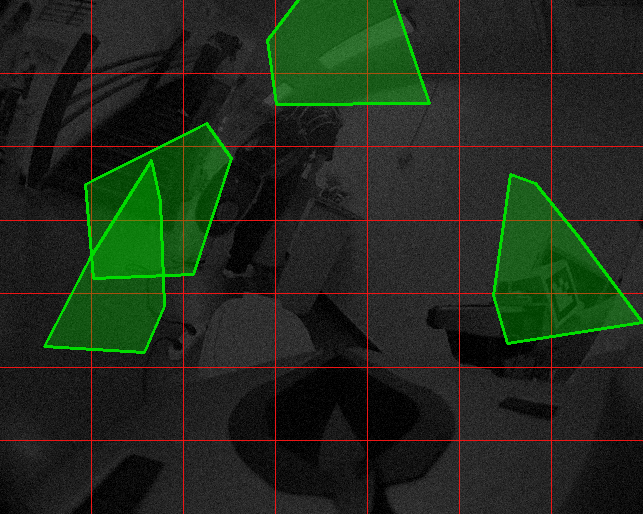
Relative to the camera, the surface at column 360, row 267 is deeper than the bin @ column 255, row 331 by 101.8 cm.
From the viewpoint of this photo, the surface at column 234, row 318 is 38.4 cm away.
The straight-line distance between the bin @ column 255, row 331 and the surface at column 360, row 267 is 111.1 cm.
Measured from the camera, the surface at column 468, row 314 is 15.8 cm away.
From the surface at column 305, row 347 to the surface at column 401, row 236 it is 102.5 cm.
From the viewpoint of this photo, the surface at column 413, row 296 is 103.6 cm away.
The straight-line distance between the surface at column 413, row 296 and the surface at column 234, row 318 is 98.6 cm.
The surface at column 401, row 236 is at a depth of 118.0 cm.
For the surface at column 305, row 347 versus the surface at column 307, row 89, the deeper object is the surface at column 307, row 89.
